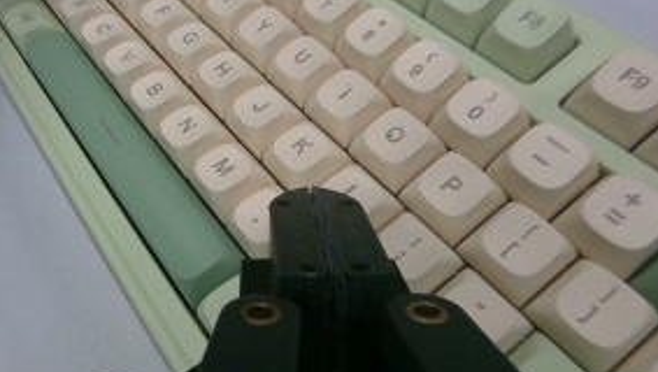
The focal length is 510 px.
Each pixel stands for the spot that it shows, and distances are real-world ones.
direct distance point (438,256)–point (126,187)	82 mm
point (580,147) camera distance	119 mm
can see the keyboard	yes
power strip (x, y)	not in view
